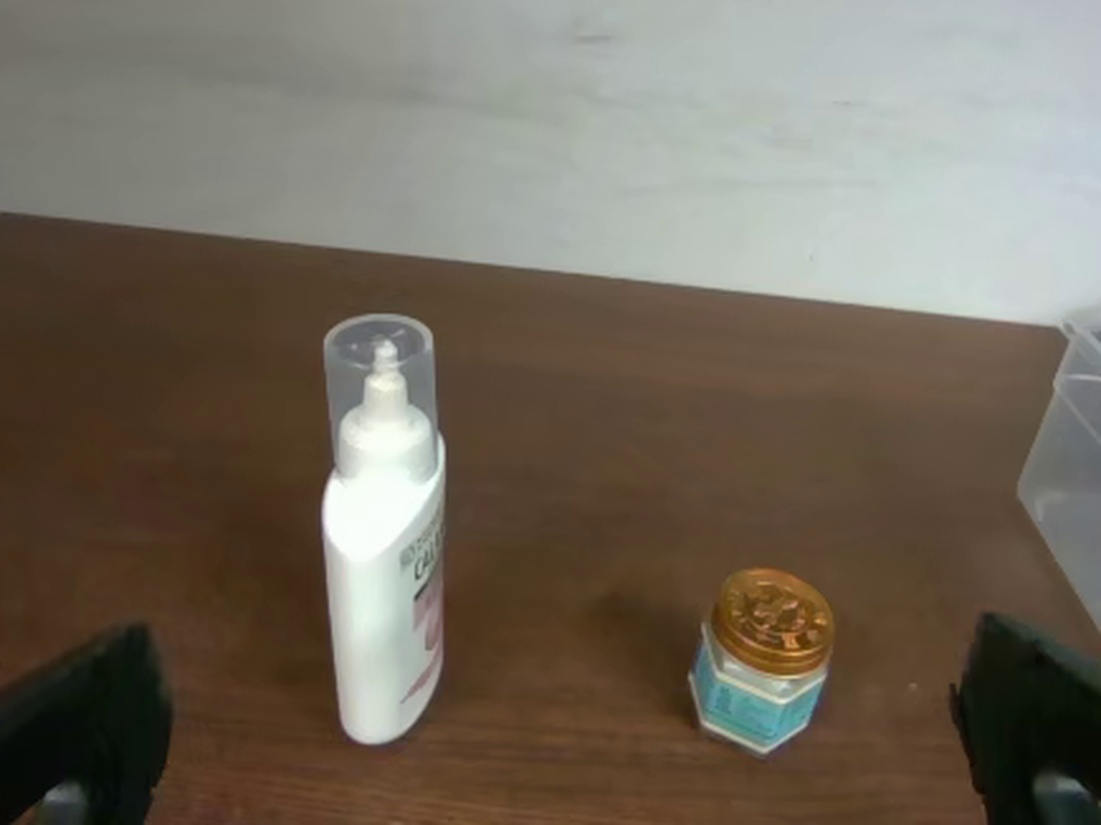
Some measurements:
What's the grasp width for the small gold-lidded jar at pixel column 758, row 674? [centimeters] 4.1
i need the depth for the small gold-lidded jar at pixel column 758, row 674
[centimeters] 26.3
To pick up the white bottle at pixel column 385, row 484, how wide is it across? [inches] 1.3
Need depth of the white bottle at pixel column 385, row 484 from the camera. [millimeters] 226
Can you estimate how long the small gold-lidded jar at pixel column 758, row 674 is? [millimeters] 61
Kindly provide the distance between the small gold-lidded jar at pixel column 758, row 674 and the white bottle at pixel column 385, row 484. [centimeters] 13.4
